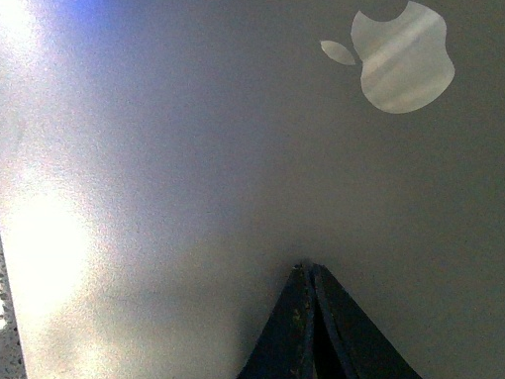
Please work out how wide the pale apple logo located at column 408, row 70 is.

The pale apple logo located at column 408, row 70: about 0.9 inches.

